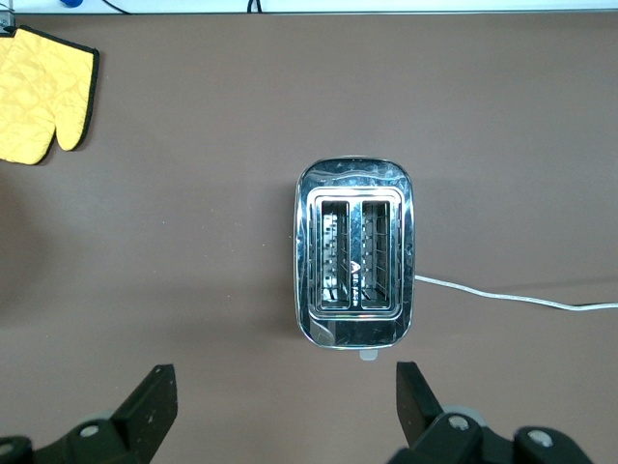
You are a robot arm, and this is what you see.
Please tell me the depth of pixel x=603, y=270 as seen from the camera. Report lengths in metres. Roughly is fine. About 0.66 metres.
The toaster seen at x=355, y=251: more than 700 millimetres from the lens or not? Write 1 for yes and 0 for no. 0
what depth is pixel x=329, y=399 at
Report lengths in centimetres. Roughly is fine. About 66 centimetres.
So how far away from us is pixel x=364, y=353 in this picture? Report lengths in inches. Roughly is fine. About 21 inches.
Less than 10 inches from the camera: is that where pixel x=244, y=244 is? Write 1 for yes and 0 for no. 0
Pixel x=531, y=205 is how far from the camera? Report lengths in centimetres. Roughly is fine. About 66 centimetres.
